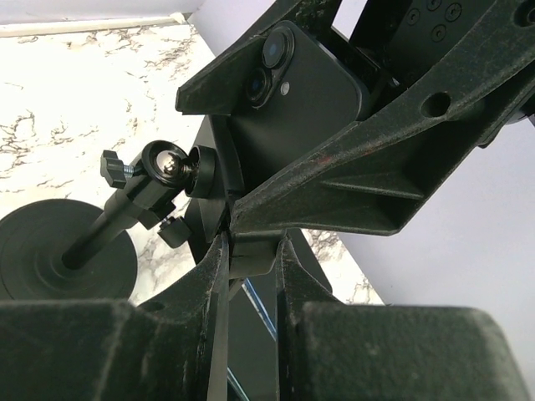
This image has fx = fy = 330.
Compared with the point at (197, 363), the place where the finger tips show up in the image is higher.
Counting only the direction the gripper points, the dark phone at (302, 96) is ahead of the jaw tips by 0.040 m.
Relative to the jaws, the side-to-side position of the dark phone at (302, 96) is 0.020 m to the right.
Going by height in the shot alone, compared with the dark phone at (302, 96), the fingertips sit lower.
